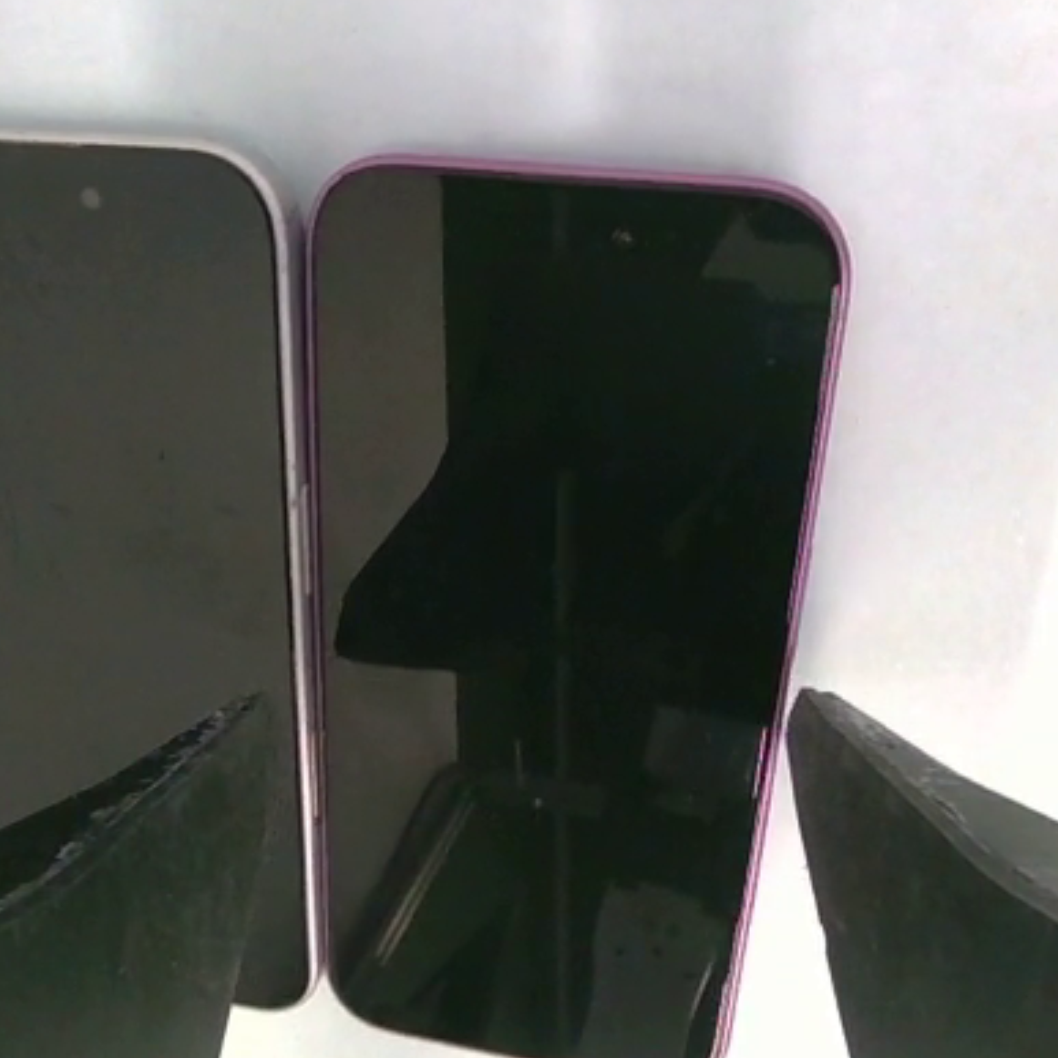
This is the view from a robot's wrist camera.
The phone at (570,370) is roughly 7.2 centimetres across.
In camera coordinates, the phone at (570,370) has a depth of 14.5 centimetres.
